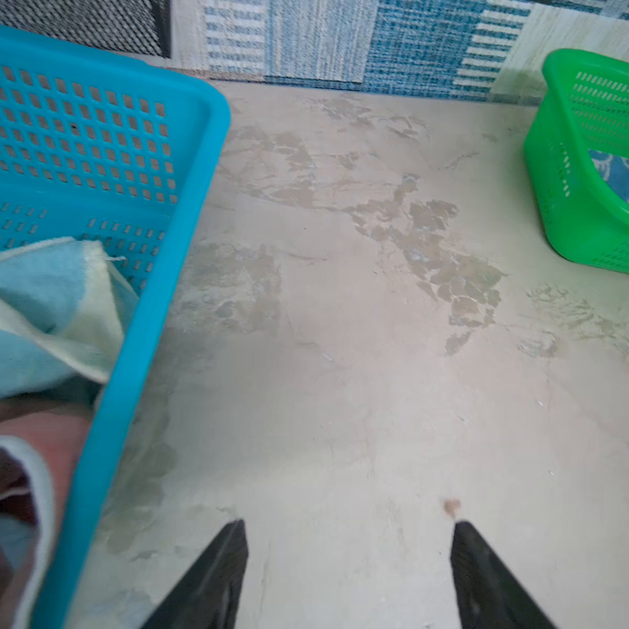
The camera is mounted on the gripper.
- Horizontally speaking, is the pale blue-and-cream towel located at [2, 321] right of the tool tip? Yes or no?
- No
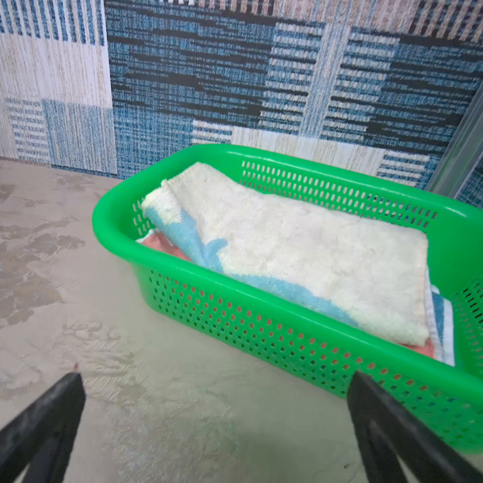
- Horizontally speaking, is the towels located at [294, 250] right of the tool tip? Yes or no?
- Yes
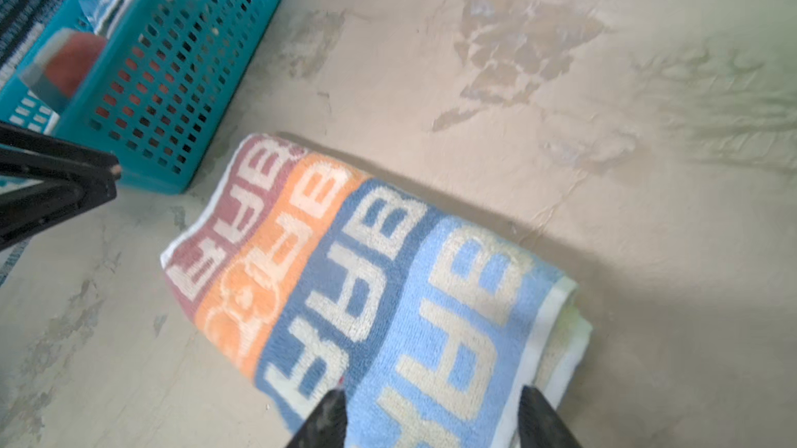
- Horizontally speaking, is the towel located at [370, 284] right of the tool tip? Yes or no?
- No
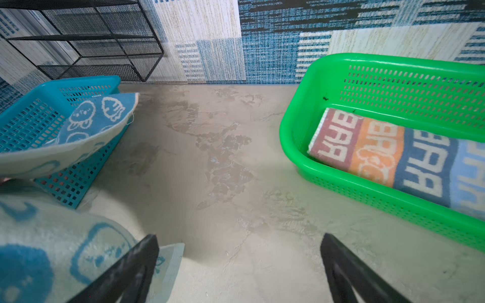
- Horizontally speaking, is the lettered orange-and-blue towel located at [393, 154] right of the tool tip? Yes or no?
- Yes
